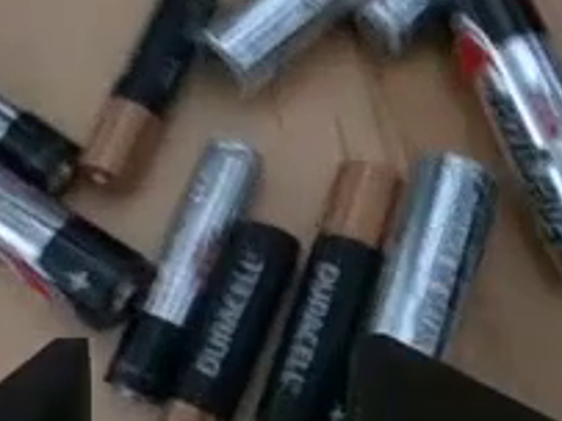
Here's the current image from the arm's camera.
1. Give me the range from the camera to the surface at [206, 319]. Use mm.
Around 133 millimetres.
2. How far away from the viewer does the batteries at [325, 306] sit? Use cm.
Around 13.3 centimetres.
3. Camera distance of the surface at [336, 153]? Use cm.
Around 15.2 centimetres.
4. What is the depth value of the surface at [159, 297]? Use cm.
Around 13.5 centimetres.
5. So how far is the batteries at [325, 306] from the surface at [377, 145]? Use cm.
Around 3.3 centimetres.
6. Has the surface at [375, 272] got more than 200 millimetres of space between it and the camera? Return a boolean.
False
